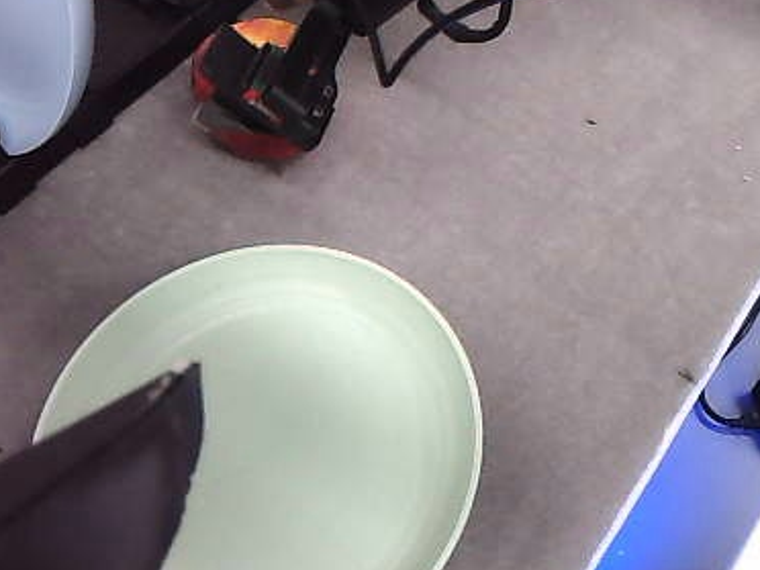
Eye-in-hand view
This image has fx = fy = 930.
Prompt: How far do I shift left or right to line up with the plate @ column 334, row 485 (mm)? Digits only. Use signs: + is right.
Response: -76

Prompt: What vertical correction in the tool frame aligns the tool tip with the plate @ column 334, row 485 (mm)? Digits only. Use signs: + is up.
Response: -204

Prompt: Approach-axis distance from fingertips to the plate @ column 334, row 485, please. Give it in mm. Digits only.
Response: 245

